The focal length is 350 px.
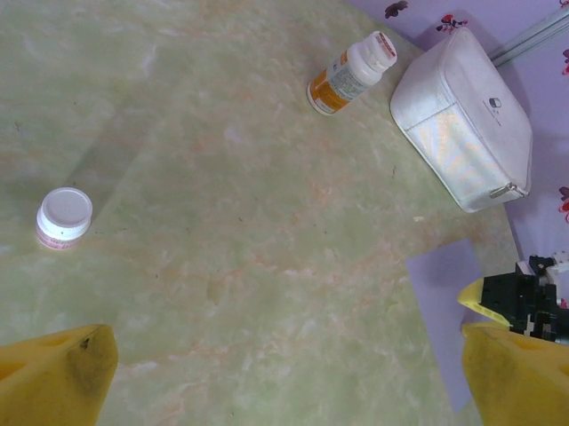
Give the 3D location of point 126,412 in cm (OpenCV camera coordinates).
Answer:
(-10.5, 13.3, 23.0)

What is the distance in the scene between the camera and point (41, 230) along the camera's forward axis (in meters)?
0.209

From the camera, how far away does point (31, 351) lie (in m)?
0.074

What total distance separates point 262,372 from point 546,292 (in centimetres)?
33.3

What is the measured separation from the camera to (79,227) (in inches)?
7.98

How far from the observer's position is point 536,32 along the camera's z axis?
71.9 centimetres

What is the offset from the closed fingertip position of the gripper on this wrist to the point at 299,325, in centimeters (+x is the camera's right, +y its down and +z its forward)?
(1.3, 7.7, 23.7)

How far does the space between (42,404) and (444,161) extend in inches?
22.96

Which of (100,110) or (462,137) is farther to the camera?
(462,137)

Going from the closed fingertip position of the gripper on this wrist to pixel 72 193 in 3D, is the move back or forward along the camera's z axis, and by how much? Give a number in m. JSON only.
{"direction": "forward", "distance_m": 0.108}

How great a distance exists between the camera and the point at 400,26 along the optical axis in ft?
2.191

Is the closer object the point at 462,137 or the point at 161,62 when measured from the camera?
the point at 161,62

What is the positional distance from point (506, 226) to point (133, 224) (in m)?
0.704

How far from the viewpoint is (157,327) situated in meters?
0.257

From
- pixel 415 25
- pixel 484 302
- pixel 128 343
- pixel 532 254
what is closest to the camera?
pixel 128 343

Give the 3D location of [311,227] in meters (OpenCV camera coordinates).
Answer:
(0.029, 0.016, 0.379)

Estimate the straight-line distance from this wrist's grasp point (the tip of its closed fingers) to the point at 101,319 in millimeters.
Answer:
196

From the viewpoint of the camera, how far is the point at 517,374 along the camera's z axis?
73 mm

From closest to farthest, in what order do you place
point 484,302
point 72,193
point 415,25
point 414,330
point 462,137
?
point 72,193, point 484,302, point 414,330, point 462,137, point 415,25

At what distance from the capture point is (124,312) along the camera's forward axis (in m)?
0.247

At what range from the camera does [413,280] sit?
459 millimetres

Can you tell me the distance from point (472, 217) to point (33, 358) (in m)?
0.666

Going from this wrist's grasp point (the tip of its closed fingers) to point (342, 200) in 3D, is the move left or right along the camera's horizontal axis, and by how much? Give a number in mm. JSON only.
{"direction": "right", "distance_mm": 69}

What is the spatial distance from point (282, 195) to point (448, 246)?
315mm

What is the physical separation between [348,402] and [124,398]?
8.30 inches

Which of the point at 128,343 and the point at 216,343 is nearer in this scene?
the point at 128,343

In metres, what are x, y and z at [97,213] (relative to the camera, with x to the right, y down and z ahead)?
(-0.138, 0.000, 0.256)
